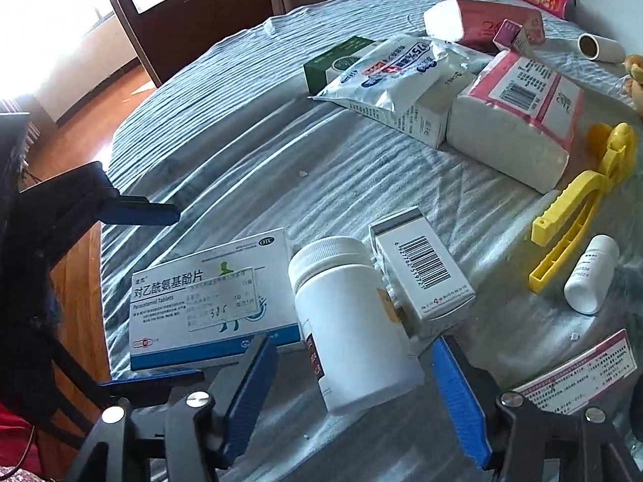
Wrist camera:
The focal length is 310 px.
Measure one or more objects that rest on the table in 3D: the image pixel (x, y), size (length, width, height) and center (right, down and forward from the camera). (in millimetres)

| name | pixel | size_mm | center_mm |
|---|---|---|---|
| small white bottle | [586, 289] | [54, 29, 23] | [164, 16, 134] |

